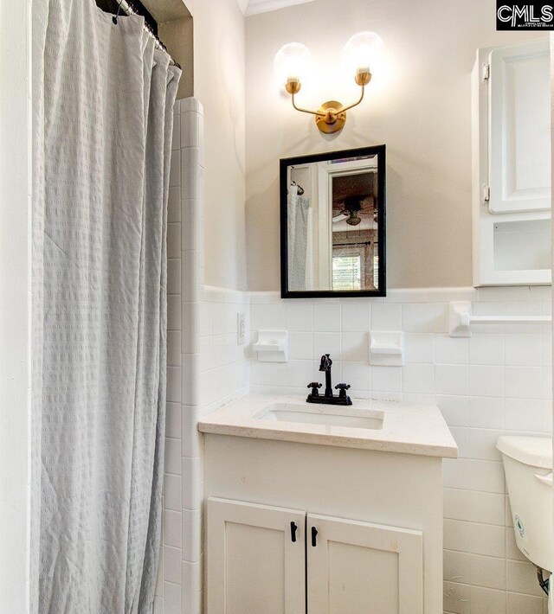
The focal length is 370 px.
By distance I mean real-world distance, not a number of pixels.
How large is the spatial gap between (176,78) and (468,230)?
1164 millimetres

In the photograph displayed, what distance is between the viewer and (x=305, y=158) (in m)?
1.58

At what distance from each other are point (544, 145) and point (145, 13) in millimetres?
1386

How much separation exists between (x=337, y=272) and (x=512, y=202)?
0.66m

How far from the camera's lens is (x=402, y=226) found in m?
1.51

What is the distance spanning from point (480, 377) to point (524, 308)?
0.30 meters

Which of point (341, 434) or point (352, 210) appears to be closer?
point (341, 434)

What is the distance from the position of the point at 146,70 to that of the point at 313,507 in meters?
1.36

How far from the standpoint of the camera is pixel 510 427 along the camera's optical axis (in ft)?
4.50

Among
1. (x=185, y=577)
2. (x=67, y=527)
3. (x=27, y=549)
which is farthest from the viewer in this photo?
(x=185, y=577)

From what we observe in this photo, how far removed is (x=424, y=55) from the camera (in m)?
1.49

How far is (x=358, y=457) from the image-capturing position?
43.1 inches

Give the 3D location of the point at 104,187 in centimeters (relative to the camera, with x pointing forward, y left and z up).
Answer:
(97, 45, 31)

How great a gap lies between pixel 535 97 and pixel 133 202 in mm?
1340

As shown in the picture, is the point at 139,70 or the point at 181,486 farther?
the point at 181,486

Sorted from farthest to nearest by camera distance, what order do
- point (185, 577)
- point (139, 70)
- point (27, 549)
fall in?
point (185, 577) > point (139, 70) > point (27, 549)

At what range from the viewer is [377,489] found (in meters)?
1.07

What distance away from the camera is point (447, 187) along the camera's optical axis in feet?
4.78

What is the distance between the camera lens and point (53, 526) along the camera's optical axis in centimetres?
83

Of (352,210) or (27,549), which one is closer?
(27,549)

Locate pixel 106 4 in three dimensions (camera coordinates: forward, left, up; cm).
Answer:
(113, 52, 92)

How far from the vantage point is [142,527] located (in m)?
1.08

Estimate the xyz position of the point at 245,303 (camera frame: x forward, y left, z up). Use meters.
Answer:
(1.66, 0.14, 0.02)
